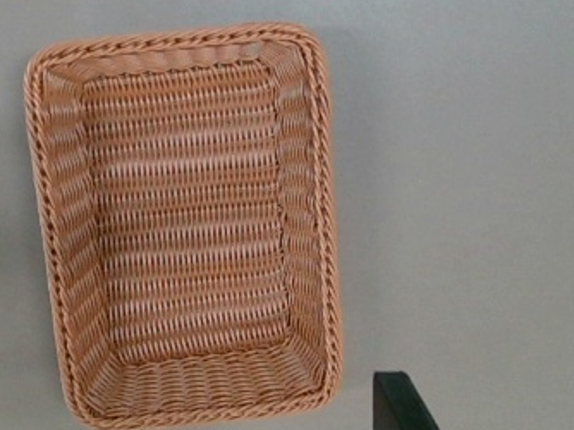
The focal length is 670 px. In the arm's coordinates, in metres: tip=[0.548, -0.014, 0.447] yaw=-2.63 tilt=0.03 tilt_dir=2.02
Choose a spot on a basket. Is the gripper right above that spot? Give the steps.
Basket: pixel (181, 141)
Where the gripper would land: (206, 137)
Gap right in the image ~ -0.023 m
Gap up in the image ~ -0.003 m
Image right, in the arm's axes = (cos(yaw), sin(yaw)) = (cos(-2.63), sin(-2.63)) = (-0.872, -0.490)
Image up, in the arm's axes = (-sin(yaw), cos(yaw)) = (0.490, -0.872)
Move = gap right * image right + gap up * image up = -0.023 * (-0.872, -0.490) + (-0.003) * (0.490, -0.872) = (0.019, 0.014) m
Goal = tip + move = (0.548, -0.014) + (0.019, 0.014) = (0.567, 0.000) m
Distance to move = sqrt(0.019**2 + 0.014**2) = 0.024 m
Lined up (within 0.02 m)? 0.024 >= 0.02, so no
